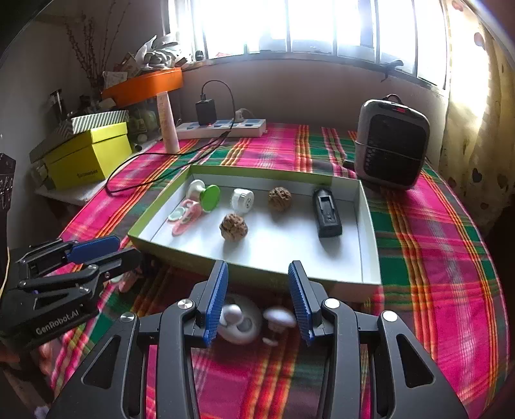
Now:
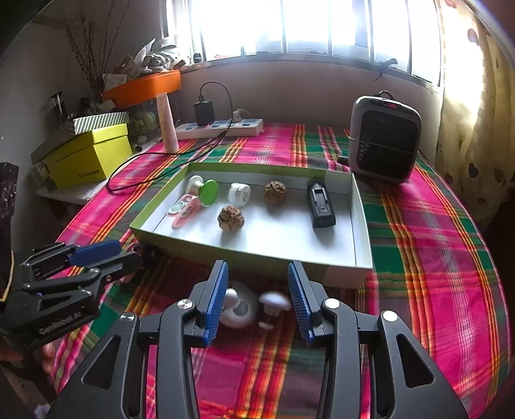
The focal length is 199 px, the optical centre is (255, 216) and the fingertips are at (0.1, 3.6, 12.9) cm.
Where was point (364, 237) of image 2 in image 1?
[372, 248]
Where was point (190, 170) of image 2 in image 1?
[190, 173]
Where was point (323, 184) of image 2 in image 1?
[329, 191]
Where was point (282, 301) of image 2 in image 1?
[287, 317]
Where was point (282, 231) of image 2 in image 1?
[286, 241]
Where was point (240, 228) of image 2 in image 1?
[243, 237]
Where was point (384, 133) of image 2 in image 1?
[391, 137]
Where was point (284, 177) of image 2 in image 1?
[288, 182]
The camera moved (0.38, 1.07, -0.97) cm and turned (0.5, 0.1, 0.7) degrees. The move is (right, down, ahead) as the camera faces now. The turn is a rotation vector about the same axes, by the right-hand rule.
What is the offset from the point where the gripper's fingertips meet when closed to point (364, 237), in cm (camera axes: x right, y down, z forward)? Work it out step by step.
In image 1: (372, 248)
Lens distortion: too large to triangulate
Depth ~ 16.2 cm
Right of the camera ~ 10.0 cm
Down from the camera ~ 1.9 cm
Offset = (right, down, depth) - fingertips = (10.0, 1.9, 16.2) - (0.1, 3.6, 12.9) = (9.9, -1.7, 3.3) cm
Would closing now pinch that exact spot? no
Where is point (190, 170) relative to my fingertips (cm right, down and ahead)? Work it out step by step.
In image 1: (190, 173)
Lens distortion: small
Corrected for the turn = (190, 173) rotated by (-0.5, -0.1, -0.7) degrees = (189, 176)
Disparity in y = 176 - 170 = 6 px, too small to triangulate
Depth ~ 29.3 cm
Right of the camera ~ -10.3 cm
Down from the camera ~ -7.1 cm
Offset = (right, down, depth) - fingertips = (-10.3, -7.1, 29.3) - (0.1, 3.6, 12.9) = (-10.4, -10.7, 16.4) cm
Would closing now pinch that exact spot? no
